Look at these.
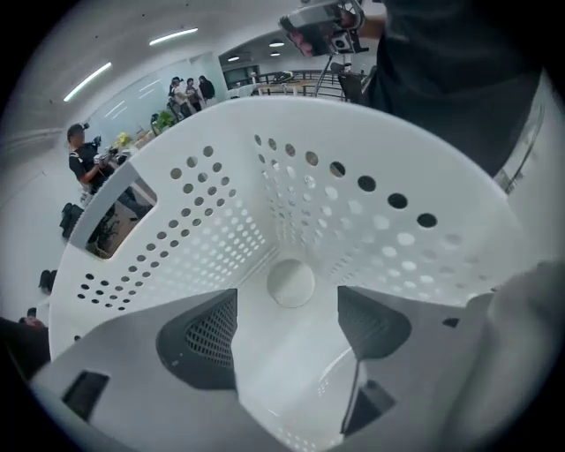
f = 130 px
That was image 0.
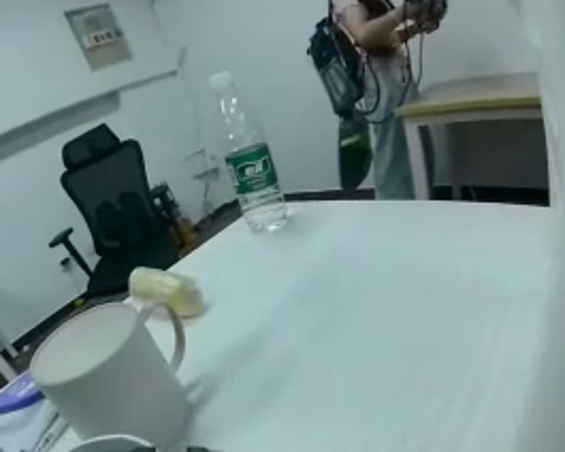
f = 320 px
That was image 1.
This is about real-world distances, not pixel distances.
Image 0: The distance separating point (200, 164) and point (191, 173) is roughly one centimetre.
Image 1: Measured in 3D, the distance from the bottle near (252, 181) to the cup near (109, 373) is thirty-five centimetres.
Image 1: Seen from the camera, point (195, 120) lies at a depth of three hundred fifteen centimetres.
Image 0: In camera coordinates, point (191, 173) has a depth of ten centimetres.
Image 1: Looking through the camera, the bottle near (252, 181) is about forty-six centimetres away.
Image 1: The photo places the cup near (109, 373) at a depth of fourteen centimetres.
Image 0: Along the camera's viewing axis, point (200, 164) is ten centimetres out.
